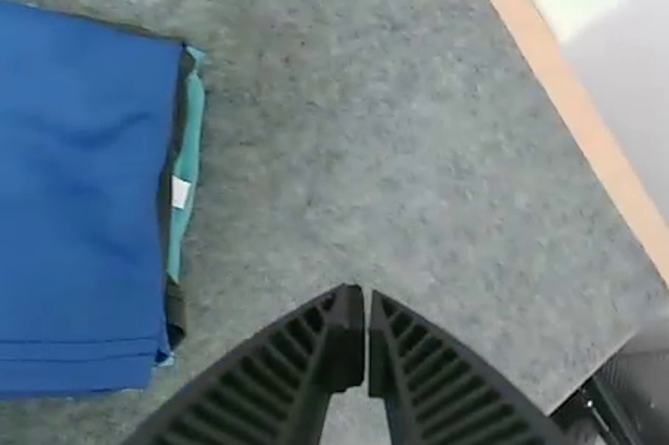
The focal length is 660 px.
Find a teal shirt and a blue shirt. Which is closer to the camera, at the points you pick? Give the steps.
Teal shirt: at (184, 190), depth ≈ 31.5 cm
Blue shirt: at (34, 196), depth ≈ 26.0 cm
Comparison: 26.0 < 31.5
Closer to the camera: blue shirt
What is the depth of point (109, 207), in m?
0.268
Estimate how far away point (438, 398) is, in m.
0.100
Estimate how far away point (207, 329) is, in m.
0.332
